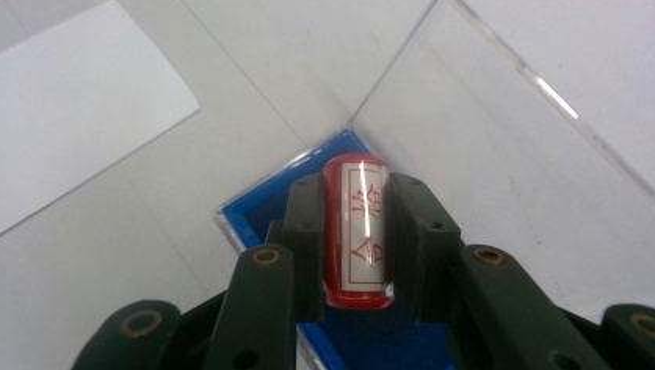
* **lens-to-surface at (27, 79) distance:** 7.9 in
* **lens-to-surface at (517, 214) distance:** 8.0 in
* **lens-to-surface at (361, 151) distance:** 7.4 in
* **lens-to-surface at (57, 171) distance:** 7.3 in
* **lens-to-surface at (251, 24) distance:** 9.0 in
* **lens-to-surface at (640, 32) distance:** 10.1 in
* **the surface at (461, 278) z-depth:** 2.7 in
